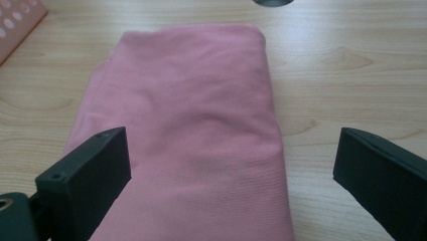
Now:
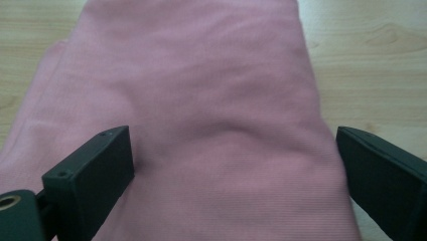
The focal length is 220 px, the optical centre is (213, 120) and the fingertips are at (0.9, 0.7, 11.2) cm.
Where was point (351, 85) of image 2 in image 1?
[306, 93]
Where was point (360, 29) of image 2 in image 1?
[319, 51]
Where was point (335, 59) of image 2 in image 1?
[297, 74]
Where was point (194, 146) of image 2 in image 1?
[188, 128]
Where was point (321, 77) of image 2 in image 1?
[285, 87]
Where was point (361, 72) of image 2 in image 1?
[314, 83]
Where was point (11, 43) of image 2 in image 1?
[67, 61]
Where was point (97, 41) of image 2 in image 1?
[129, 62]
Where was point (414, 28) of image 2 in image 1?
[359, 51]
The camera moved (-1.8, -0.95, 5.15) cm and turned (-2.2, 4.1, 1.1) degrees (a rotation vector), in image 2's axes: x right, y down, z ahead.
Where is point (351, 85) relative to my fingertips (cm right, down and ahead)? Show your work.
In image 1: (306, 93)
Lens distortion: small
Corrected for the turn = (306, 93) rotated by (2.2, -4.1, -1.1) degrees = (288, 84)
Parallax in x = 288 − 351 = -63 px
Pixels from centre = 288 − 213 = 75 px
Depth = (focal length × move right − pixels from centre × move ahead) ÷ parallax = (220 × (-1.8) − 75 × 5.15) ÷ (-63) = (-396 − 386.25) ÷ (-63) = -782.25 ÷ (-63) = 12.4 cm
Right of the camera = (x − centre x) × depth ÷ focal length = (351 − 213) × 12.4 ÷ 220 = 7.8 cm
Down from the camera = (y − centre y) × depth ÷ focal length = (85 − 120) × 12.4 ÷ 220 = -2.0 cm
From the fingertips = (right, down, depth) − fingertips = (7.8, -2.0, 12.4) − (0.9, 0.7, 11.2) = (6.9, -2.7, 1.2) cm
Between the fingers? no
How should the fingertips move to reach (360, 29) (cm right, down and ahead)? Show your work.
In image 1: (319, 51)
Lens distortion: small
Corrected for the turn = (319, 51) rotated by (2.2, -4.1, -1.1) degrees = (300, 42)
Parallax in x = 300 − 360 = -60 px
Pixels from centre = 300 − 213 = 87 px
Depth = (focal length × move right − pixels from centre × move ahead) ÷ parallax = (220 × (-1.8) − 87 × 5.15) ÷ (-60) = (-396 − 448.05) ÷ (-60) = -844.05 ÷ (-60) = 14.1 cm
Right of the camera = (x − centre x) × depth ÷ focal length = (360 − 213) × 14.1 ÷ 220 = 9.4 cm
Down from the camera = (y − centre y) × depth ÷ focal length = (29 − 120) × 14.1 ÷ 220 = -5.8 cm
From the fingertips = (right, down, depth) − fingertips = (9.4, -5.8, 14.1) − (0.9, 0.7, 11.2) = (8.5, -6.5, 2.9) cm
Between the fingers? no
